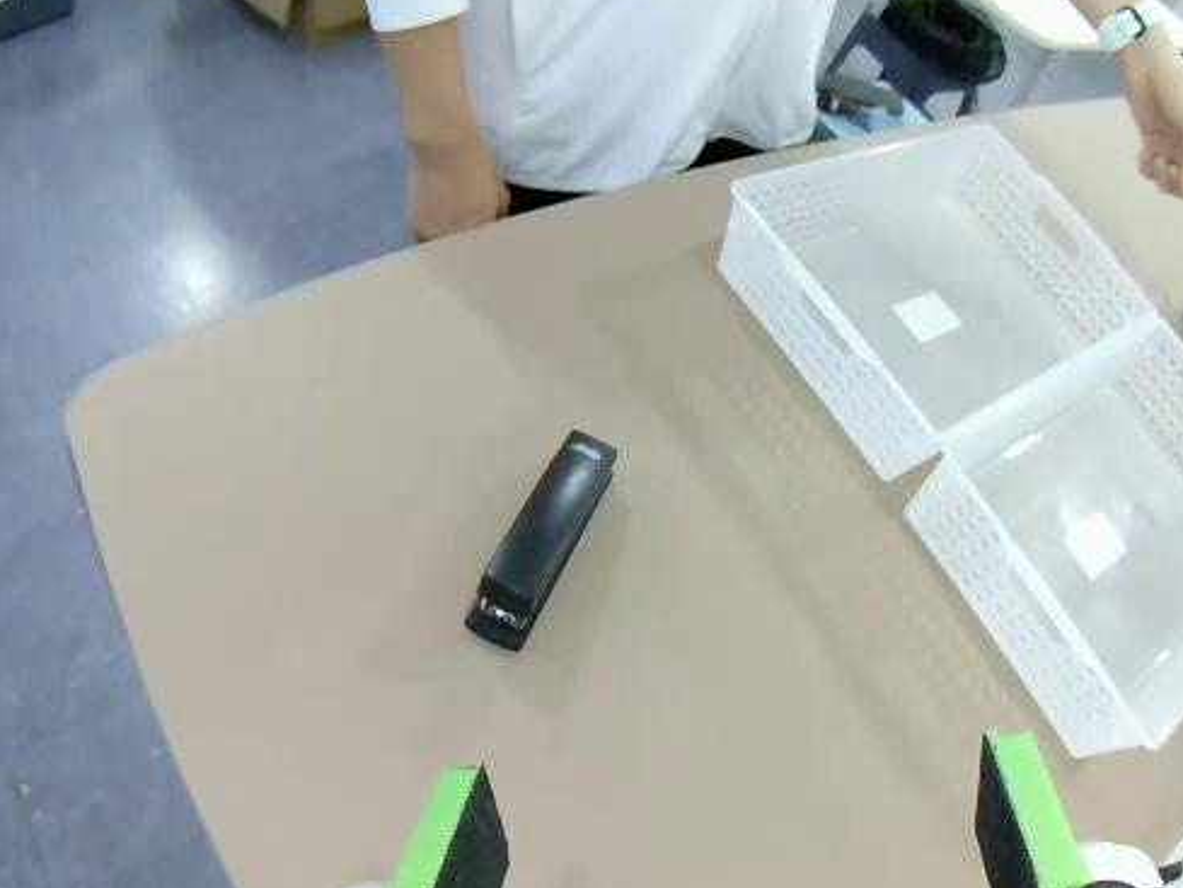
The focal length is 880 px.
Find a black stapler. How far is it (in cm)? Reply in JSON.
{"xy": [531, 560], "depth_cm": 41.2}
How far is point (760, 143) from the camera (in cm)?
74.9
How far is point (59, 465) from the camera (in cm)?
130.2
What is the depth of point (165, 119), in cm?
171.9
